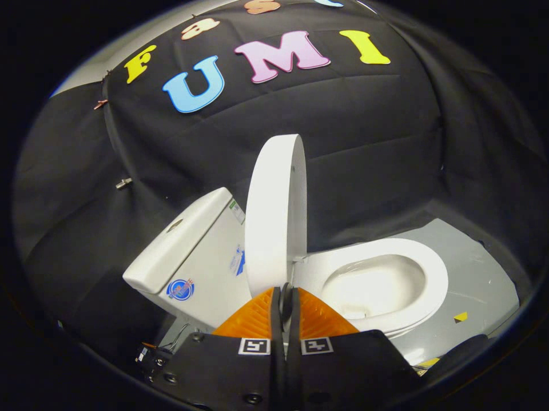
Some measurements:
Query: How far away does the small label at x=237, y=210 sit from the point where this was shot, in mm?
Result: About 504 mm.
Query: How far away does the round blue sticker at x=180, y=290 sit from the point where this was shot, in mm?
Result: About 245 mm.
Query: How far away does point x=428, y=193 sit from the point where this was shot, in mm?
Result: About 816 mm.
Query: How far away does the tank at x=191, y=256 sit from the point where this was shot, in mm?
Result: About 297 mm.
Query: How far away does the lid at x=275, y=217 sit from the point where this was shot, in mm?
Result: About 139 mm.
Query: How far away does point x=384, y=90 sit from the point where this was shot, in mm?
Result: About 589 mm.
